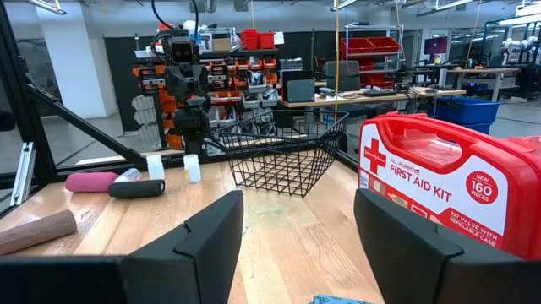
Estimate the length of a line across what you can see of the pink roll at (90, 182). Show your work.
Real size ≈ 10.4 cm
Opposite edges: (65, 182), (112, 182)
Size in pixels = 112 − 65 = 47 px
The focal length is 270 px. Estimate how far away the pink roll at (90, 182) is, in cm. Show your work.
Depth = focal length × real size ÷ size in pixels = 270 × 10.4 ÷ 47 = 59.7 cm
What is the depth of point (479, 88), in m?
5.552
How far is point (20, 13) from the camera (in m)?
4.199
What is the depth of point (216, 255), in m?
0.072
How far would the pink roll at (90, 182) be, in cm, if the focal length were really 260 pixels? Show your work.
Depth = focal length × real size ÷ size in pixels = 260 × 10.4 ÷ 47 = 57.5 cm
